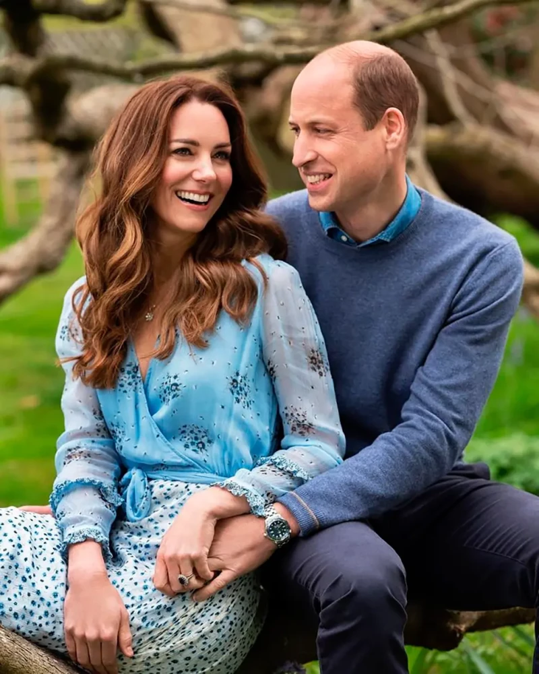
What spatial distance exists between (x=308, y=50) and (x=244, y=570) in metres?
2.00

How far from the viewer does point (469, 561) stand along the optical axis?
7.32ft

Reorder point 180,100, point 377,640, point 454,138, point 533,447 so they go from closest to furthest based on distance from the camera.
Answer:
point 377,640
point 180,100
point 533,447
point 454,138

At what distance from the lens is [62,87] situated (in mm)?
4047

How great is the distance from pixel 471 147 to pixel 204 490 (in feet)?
12.3

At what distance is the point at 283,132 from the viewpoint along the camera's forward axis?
5.04 metres

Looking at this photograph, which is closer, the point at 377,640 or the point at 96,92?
the point at 377,640

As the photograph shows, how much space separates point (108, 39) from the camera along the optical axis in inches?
444

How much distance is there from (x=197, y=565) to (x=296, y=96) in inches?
40.5

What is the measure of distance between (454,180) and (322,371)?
409cm

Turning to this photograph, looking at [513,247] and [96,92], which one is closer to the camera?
[513,247]

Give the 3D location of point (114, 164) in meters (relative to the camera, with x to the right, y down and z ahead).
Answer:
(-0.33, -0.37, 2.24)

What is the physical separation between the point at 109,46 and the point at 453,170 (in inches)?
248

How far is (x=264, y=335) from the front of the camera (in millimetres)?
2199

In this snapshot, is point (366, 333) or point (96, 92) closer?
point (366, 333)

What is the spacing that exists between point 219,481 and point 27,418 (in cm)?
366

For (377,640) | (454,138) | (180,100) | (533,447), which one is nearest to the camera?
(377,640)

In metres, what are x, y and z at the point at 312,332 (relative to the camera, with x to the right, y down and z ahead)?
(0.09, -0.01, 2.22)

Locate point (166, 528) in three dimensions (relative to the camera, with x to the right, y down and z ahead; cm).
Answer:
(-21, 38, 211)

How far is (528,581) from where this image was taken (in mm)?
2131

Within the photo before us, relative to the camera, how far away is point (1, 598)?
1939 millimetres

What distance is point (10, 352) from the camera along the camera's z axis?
6836 mm

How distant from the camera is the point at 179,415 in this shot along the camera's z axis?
216cm
